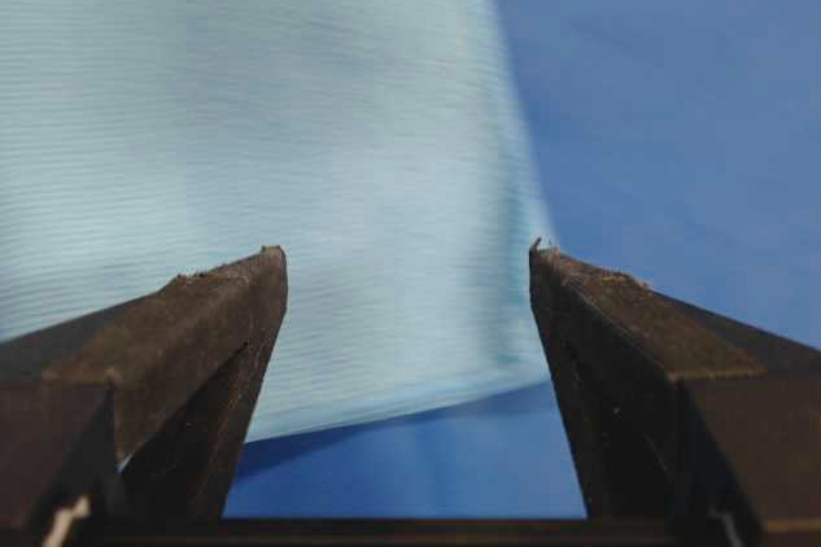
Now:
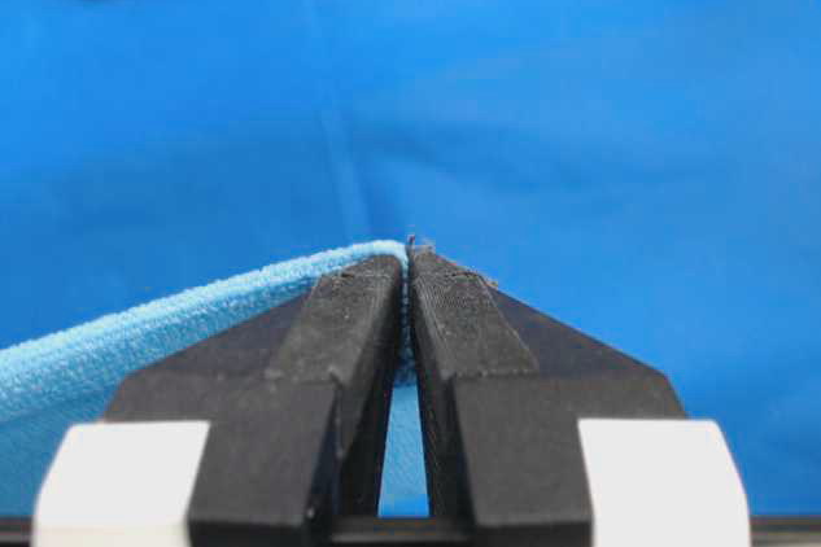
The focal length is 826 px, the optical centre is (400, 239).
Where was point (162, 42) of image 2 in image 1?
out of view
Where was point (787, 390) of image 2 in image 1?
out of view
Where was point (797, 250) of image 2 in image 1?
out of view
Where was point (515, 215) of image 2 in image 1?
out of view
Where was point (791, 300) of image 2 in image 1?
out of view
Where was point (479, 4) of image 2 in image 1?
out of view
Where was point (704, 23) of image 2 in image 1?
out of view
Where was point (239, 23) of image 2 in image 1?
out of view
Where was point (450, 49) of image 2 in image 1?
out of view
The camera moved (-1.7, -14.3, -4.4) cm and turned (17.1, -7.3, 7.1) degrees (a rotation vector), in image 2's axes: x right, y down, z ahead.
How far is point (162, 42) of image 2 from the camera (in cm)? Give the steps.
In image 1: out of view, so can't triangulate
Depth by eye ~ 40.1 cm
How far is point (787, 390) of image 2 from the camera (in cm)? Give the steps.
In image 1: out of view, so can't triangulate
Depth by eye ~ 31.3 cm
